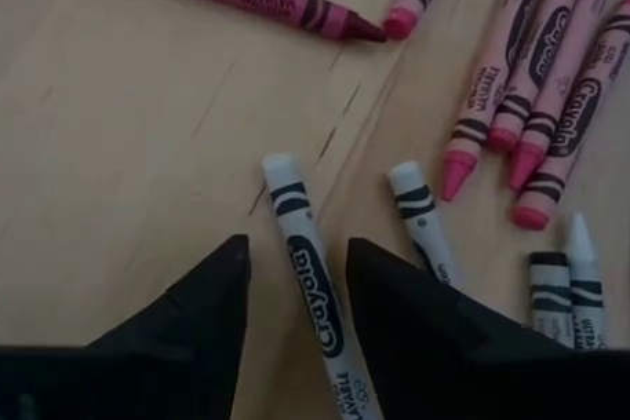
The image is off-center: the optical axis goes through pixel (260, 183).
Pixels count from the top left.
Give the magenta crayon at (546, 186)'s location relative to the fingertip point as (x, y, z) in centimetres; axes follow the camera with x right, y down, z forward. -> (6.6, -1.8, 0.7)
